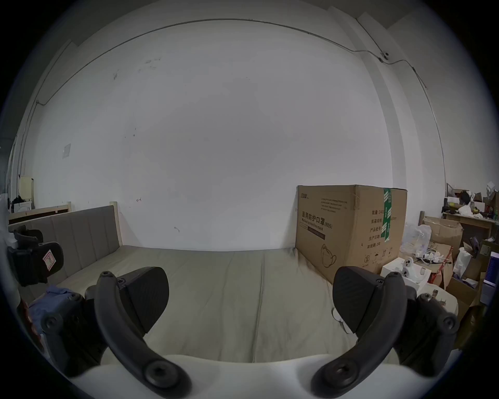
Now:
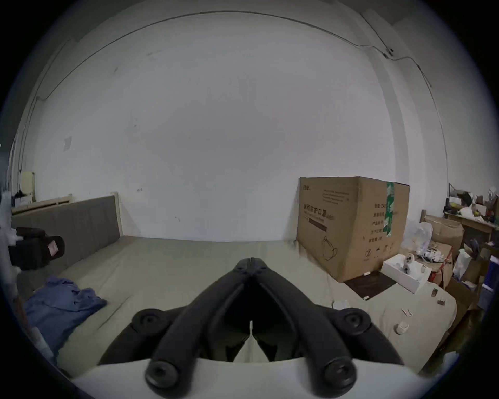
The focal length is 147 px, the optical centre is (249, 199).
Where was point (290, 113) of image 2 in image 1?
[286, 122]
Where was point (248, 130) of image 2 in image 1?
[246, 140]
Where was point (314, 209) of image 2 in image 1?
[313, 217]
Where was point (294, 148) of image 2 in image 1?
[291, 157]
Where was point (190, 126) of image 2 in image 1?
[188, 137]
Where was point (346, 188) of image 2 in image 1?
[343, 197]
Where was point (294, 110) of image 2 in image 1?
[291, 119]
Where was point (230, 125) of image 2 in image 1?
[228, 136]
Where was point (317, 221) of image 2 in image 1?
[316, 229]
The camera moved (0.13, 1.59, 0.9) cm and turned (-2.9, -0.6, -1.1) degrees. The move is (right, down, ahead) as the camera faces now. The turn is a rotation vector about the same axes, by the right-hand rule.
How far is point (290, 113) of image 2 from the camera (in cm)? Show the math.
Same point in image 1: (286, 122)
Lens distortion: too large to triangulate
Depth ~ 100.1 cm
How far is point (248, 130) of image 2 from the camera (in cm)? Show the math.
Same point in image 1: (246, 140)
Lens distortion: too large to triangulate
Depth ~ 99.5 cm
